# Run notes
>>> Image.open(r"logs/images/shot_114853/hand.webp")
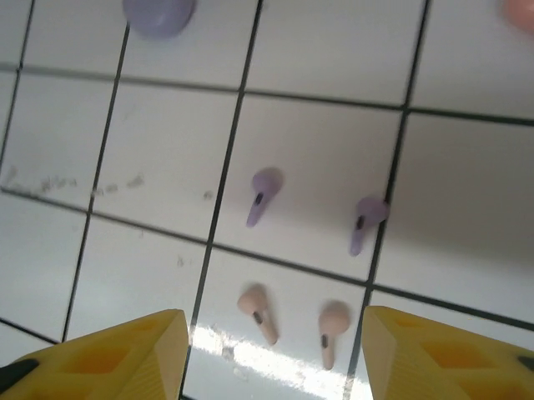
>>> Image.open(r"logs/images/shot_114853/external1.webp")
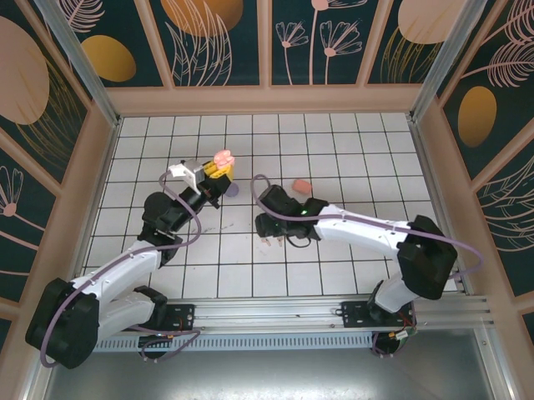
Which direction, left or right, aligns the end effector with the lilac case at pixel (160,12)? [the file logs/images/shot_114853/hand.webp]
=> Left, judging by the image.
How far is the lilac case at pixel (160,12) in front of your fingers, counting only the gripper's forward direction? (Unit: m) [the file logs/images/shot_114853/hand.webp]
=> Approximately 0.176 m.
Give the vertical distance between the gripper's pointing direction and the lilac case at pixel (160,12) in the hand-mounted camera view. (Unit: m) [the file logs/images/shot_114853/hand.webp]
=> A correction of 0.089 m up.
